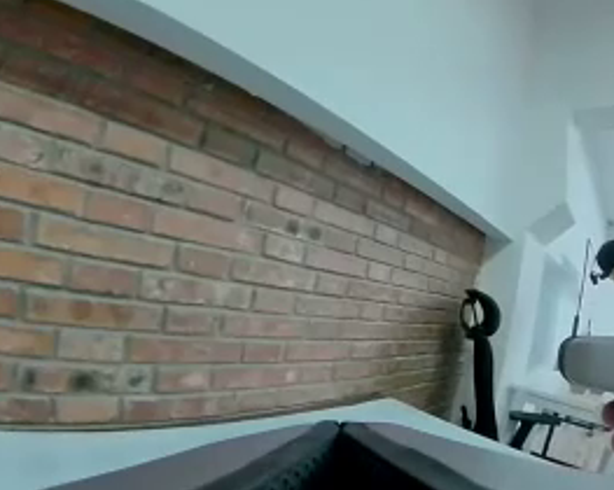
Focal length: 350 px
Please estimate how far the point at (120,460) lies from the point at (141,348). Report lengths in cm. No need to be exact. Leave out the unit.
20
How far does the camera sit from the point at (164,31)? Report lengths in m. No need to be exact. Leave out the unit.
0.49
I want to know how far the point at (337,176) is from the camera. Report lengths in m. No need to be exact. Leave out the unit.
0.88
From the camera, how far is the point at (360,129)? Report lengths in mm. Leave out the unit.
729
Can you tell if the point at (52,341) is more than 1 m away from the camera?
no
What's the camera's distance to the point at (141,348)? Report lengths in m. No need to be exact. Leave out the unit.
0.60
